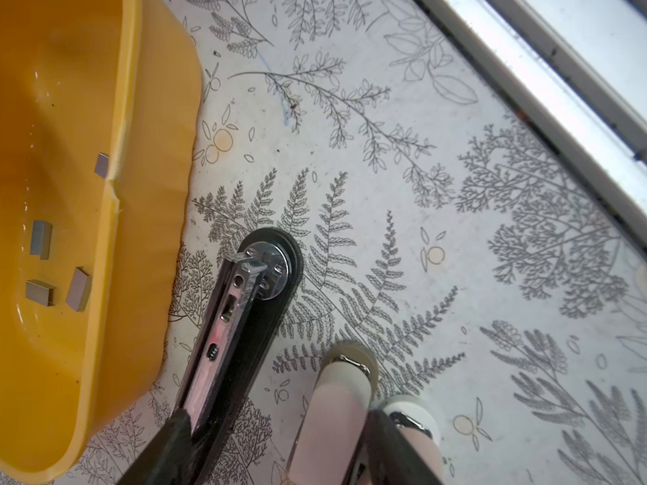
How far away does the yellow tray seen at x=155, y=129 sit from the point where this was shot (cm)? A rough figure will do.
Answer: 13cm
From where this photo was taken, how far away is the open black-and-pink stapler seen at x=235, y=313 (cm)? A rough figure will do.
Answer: 14cm
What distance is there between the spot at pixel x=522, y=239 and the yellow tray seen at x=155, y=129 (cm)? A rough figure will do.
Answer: 17cm
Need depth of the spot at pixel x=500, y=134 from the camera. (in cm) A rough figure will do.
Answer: 14cm
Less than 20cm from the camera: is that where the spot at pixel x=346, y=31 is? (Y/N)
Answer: Y
